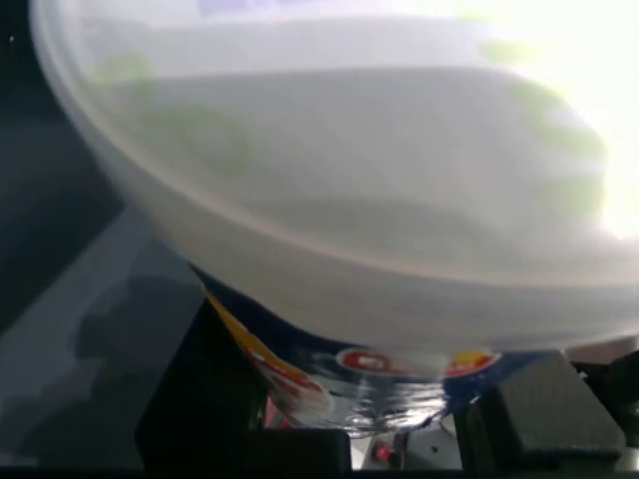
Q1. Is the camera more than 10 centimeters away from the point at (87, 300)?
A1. Yes.

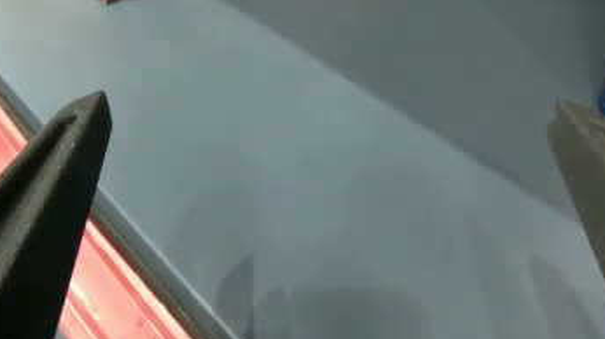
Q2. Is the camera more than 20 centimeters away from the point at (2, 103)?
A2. Yes.

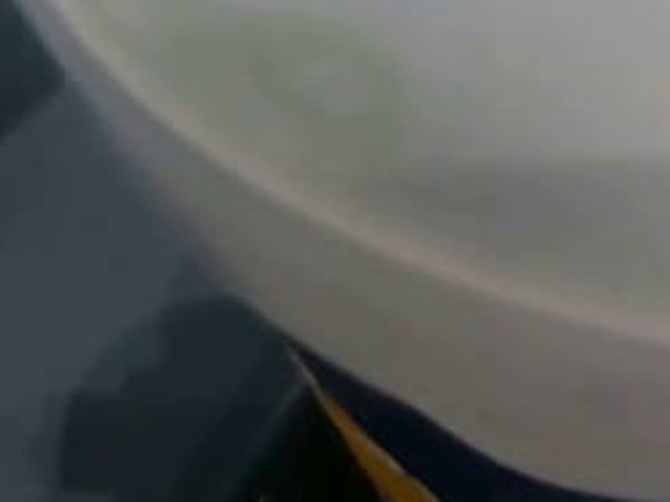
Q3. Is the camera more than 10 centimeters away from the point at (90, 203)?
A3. Yes.

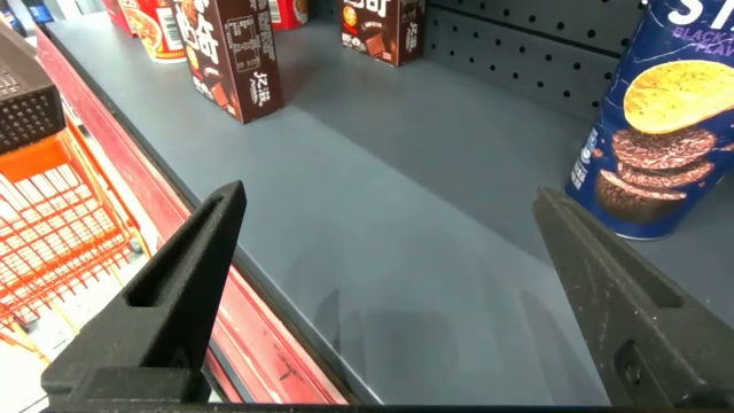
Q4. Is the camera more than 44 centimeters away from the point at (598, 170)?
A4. No.

